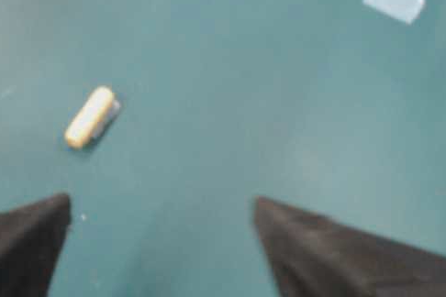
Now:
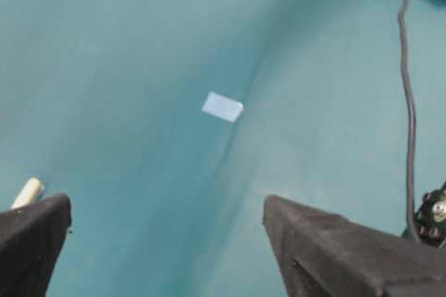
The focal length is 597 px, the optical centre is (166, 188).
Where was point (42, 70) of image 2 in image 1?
out of view
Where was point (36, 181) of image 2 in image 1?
[107, 94]
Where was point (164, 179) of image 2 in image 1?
[307, 103]
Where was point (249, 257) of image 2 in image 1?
[440, 234]
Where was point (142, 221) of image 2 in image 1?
[274, 167]
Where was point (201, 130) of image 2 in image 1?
[362, 32]
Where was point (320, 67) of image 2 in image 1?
out of view
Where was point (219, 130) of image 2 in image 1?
[389, 34]
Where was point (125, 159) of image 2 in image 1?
[246, 69]
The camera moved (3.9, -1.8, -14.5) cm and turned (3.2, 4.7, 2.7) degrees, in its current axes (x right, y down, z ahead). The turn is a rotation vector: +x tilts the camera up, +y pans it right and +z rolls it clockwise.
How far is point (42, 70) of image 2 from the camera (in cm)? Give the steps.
Same point in image 1: out of view, so can't triangulate
Estimated depth ≈ 41.2 cm
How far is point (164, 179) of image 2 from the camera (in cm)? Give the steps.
Same point in image 1: (307, 103)
Lens distortion: small
With the camera's turn undone = (307, 103) rotated by (-3.2, -4.7, -2.7) degrees = (252, 133)
Parallax in x = 252 − 164 = 88 px
Pixels from centre = 252 − 166 = 86 px
Depth = (focal length × move right − pixels from centre × move ahead) ÷ parallax = (597 × 3.9 − 86 × (-14.5)) ÷ 88 = (2328.3 − (-1247)) ÷ 88 = 3575.3 ÷ 88 = 40.6 cm
